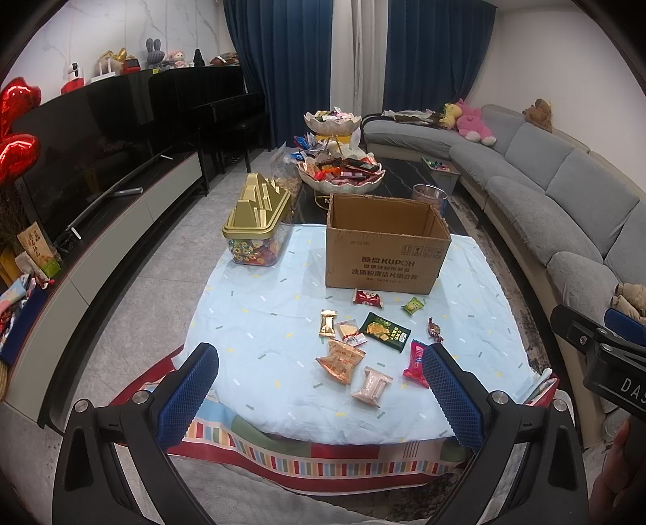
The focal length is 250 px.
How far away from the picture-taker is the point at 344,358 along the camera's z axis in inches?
14.67

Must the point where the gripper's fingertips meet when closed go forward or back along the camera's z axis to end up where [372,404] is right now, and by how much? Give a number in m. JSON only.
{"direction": "forward", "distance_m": 0.212}

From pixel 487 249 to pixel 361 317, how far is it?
125.5 centimetres

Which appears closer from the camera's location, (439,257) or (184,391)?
(184,391)

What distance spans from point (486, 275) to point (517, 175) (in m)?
1.410

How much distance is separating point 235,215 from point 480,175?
153.1 centimetres

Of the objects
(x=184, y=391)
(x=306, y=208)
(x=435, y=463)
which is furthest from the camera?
(x=306, y=208)

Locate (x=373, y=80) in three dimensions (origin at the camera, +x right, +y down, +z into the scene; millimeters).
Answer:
(580, -2110, 2044)

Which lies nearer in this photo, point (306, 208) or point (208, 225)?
point (306, 208)

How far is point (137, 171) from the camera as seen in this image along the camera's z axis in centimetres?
126.9

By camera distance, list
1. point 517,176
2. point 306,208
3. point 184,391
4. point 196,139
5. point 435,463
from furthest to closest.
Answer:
point 196,139 > point 517,176 > point 306,208 > point 435,463 > point 184,391

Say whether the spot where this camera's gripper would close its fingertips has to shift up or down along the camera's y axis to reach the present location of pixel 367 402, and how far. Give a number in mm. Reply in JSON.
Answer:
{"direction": "down", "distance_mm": 160}

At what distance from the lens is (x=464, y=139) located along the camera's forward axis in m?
1.803

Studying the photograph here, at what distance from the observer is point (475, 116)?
1.804 meters

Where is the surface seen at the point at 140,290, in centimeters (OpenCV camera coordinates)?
(-95.3, 8.5, 106.9)

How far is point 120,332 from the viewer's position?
2.886 feet

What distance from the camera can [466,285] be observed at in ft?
1.737

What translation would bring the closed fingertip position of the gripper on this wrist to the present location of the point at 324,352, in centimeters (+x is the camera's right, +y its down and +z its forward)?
(0.7, 10.2, 29.1)

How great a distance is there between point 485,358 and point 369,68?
2.848m

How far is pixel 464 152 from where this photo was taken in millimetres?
1502

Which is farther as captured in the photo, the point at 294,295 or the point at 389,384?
the point at 294,295

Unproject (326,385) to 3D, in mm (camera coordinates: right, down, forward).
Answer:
(10, 181, 376)

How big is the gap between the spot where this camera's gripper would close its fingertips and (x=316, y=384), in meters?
0.286

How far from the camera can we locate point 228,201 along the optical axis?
1.692 m

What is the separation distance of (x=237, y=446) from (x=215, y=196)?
185.7 centimetres

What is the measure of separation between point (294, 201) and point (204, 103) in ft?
5.856

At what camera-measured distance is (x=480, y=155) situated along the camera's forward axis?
1422 mm
